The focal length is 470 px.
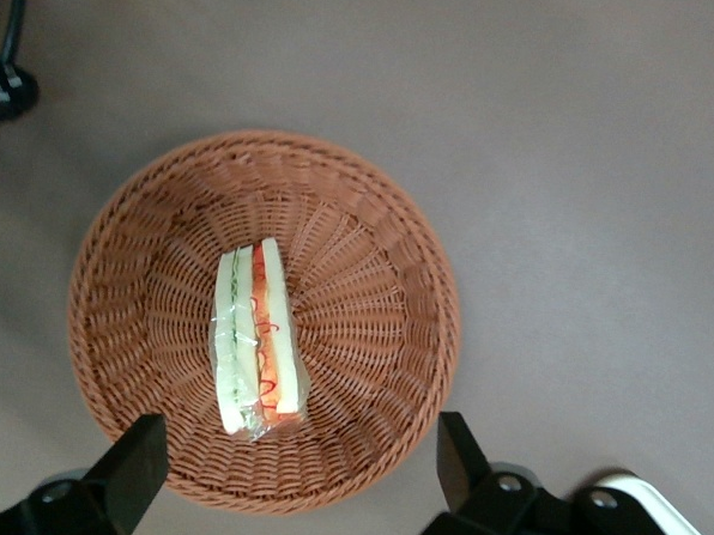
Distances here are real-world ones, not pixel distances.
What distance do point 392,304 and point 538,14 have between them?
263 millimetres

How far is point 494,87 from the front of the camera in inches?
14.86

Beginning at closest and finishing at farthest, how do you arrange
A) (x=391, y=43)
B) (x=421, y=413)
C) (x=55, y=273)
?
1. (x=421, y=413)
2. (x=391, y=43)
3. (x=55, y=273)

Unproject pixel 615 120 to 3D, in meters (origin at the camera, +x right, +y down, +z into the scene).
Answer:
(0.213, -0.121, 0.378)

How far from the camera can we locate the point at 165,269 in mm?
380

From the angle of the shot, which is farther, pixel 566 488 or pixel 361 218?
pixel 566 488

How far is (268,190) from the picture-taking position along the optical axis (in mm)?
376

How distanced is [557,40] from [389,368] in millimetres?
302

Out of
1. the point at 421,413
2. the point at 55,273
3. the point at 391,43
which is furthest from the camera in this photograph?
the point at 55,273

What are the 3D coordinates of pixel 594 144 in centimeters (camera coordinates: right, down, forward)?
(19.7, -10.2, 38.1)

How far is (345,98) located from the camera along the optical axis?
0.381m

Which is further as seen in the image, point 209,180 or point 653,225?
point 653,225

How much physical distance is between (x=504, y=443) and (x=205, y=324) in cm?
27.8

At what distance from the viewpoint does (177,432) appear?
1.253 feet

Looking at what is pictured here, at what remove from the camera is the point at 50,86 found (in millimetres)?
384

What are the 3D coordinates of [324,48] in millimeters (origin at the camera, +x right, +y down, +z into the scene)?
(-27, -179, 377)

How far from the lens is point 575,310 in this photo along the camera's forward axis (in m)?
0.396

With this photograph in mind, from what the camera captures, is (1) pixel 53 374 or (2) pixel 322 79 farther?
(1) pixel 53 374

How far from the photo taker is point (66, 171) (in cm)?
39.2

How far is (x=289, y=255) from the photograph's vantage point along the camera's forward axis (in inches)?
14.98

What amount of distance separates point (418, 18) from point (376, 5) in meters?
0.035

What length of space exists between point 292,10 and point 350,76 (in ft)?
0.229

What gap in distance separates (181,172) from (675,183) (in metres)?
0.396
